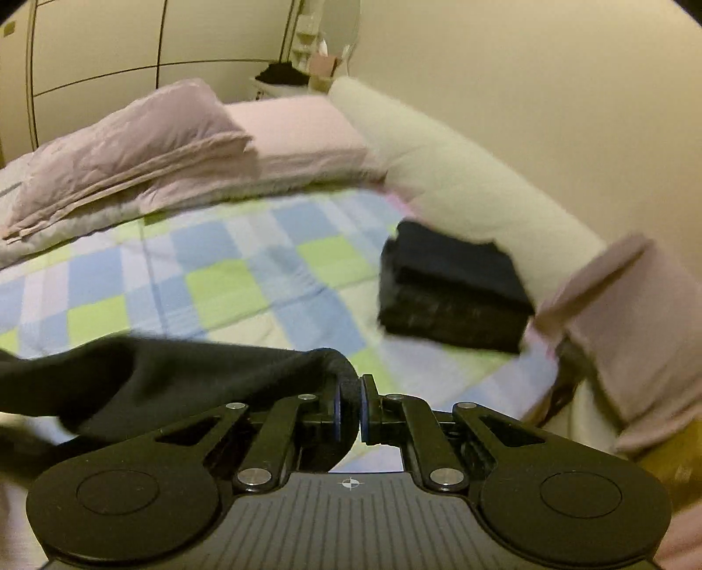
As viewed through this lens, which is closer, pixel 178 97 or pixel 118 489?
pixel 118 489

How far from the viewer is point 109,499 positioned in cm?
4.1

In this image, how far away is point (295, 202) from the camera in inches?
34.54

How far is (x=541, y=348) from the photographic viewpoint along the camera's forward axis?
0.66m

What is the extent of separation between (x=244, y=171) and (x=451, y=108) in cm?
76.9

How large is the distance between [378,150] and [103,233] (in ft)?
2.96

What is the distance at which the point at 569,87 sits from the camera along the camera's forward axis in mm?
640

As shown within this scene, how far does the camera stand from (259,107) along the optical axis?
84.7cm

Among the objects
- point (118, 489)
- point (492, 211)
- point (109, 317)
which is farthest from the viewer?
point (492, 211)

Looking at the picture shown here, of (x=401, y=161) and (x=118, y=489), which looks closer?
(x=118, y=489)

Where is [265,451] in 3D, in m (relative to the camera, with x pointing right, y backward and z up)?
(-0.017, -0.065, -0.033)

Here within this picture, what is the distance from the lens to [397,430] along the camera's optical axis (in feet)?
0.30

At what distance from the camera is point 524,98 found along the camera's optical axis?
76.8 cm

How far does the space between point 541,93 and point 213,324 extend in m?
1.11

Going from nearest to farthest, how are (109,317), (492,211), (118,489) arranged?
(118,489), (109,317), (492,211)

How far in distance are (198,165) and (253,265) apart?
1.090 feet

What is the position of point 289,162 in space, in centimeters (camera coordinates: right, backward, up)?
(-14.5, -84.9, 39.4)

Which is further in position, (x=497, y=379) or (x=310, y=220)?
(x=310, y=220)

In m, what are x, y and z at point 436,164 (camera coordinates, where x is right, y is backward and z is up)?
(0.292, -0.907, 0.426)

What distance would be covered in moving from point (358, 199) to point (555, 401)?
78.6 cm

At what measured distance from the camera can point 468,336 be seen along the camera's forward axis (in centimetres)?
62.0

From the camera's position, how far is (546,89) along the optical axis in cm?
70.0

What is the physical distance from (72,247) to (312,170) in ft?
2.32
